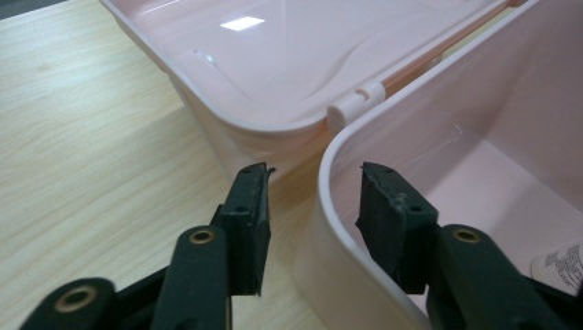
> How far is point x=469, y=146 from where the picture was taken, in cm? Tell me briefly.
The camera sees point x=469, y=146 at a depth of 25.5 cm.
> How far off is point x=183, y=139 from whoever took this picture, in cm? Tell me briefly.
In camera coordinates, point x=183, y=139 has a depth of 23.2 cm.
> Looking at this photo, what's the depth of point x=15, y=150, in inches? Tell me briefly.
From the viewpoint of this photo, point x=15, y=150 is 8.4 in away.
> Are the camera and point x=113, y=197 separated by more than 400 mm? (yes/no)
No
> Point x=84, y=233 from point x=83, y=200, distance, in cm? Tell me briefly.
Point x=83, y=200 lies at a distance from point x=84, y=233 of about 2.4 cm.
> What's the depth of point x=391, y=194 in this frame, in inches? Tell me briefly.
In camera coordinates, point x=391, y=194 has a depth of 3.2 in.
